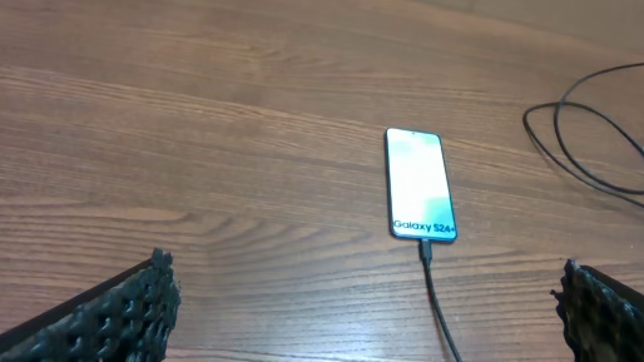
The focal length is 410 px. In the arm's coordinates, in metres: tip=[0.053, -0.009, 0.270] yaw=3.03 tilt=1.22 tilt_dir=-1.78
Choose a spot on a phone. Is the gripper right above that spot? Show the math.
Phone: pixel (419, 197)
Spot straight below the gripper: below the picture
Error right in the picture ~ 0.133 m
Error up in the picture ~ 0.230 m
Picture right, in the arm's axes = (cos(yaw), sin(yaw)) = (cos(3.03), sin(3.03)) = (-0.994, 0.111)
Picture up, in the arm's axes = (-sin(yaw), cos(yaw)) = (-0.111, -0.994)
Move = error right * picture right + error up * picture up = 0.133 * (-0.994, 0.111) + 0.230 * (-0.111, -0.994) = (-0.158, -0.214) m
New position = tip + move = (0.053, -0.009) + (-0.158, -0.214) = (-0.105, -0.223) m
Length of the move = sqrt((-0.158)**2 + (-0.214)**2) = 0.266 m
Lined up (within 0.02 m)? 0.266 >= 0.02, so no
